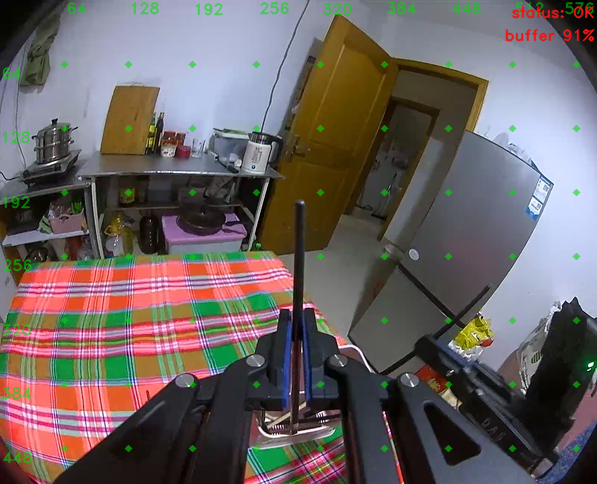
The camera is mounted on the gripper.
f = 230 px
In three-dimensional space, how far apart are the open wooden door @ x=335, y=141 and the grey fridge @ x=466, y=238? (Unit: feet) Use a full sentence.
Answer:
The estimated distance from the grey fridge @ x=466, y=238 to the open wooden door @ x=335, y=141 is 3.7 feet.
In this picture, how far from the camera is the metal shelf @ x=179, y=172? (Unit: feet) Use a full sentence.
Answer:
The distance between the lens and the metal shelf @ x=179, y=172 is 3.2 feet.
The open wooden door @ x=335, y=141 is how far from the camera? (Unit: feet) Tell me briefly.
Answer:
The depth of the open wooden door @ x=335, y=141 is 5.0 feet.
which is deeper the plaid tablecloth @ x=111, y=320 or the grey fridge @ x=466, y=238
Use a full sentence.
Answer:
Of the plaid tablecloth @ x=111, y=320 and the grey fridge @ x=466, y=238, the one farther from the camera is the grey fridge.
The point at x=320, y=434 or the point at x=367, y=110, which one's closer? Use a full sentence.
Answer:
Checking the point at x=367, y=110 against the point at x=320, y=434, the one with less depth is the point at x=320, y=434.
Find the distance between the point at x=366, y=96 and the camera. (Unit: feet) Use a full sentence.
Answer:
Seen from the camera, the point at x=366, y=96 lies at a depth of 4.5 feet.
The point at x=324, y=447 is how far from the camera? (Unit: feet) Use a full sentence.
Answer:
The range from the camera to the point at x=324, y=447 is 0.9 feet.
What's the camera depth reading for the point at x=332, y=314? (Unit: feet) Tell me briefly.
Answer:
The point at x=332, y=314 is at a depth of 5.1 feet.
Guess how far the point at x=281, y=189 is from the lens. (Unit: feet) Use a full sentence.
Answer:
The camera sees the point at x=281, y=189 at a depth of 5.0 feet.
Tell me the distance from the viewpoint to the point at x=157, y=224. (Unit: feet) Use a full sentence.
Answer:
From the viewpoint of this photo, the point at x=157, y=224 is 4.4 feet away.
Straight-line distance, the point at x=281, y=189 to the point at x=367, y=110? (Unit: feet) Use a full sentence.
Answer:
The distance of the point at x=281, y=189 from the point at x=367, y=110 is about 3.1 feet.
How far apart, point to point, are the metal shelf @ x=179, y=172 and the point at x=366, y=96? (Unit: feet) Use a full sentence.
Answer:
Taking depth into account, the metal shelf @ x=179, y=172 and the point at x=366, y=96 are 4.6 feet apart.
